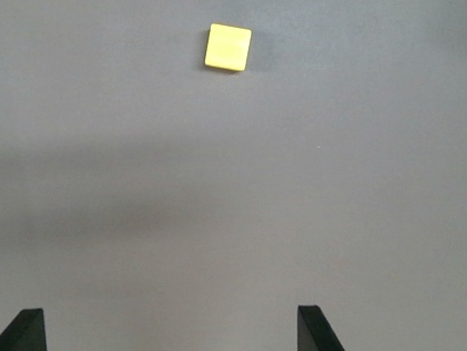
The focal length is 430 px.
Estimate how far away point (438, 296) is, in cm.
62.0
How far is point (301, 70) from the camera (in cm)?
56.5
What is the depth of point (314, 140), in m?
0.581
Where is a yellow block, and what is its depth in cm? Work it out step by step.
Position in the image: (227, 42)
Edges: (207, 44), (248, 51)
Size in the image = √((248 − 207)² + (51 − 44)²) = 42 px
Real size ≈ 5.0 cm
Distance = focal length × real size / size in the image = 430 × 5.0 / 42 = 51.2 cm
